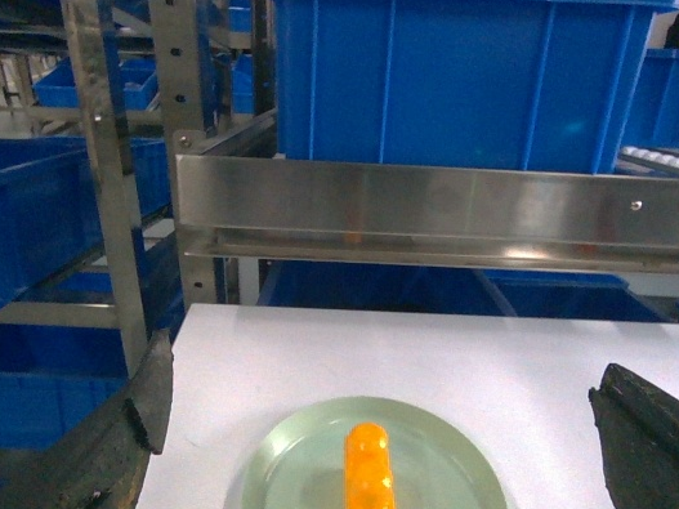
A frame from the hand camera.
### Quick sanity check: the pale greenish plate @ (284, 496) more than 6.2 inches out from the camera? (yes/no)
Yes

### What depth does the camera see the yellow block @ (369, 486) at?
About 315 millimeters.

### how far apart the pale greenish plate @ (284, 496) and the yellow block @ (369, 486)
Straight line: 80 millimeters.

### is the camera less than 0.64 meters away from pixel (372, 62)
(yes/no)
Yes

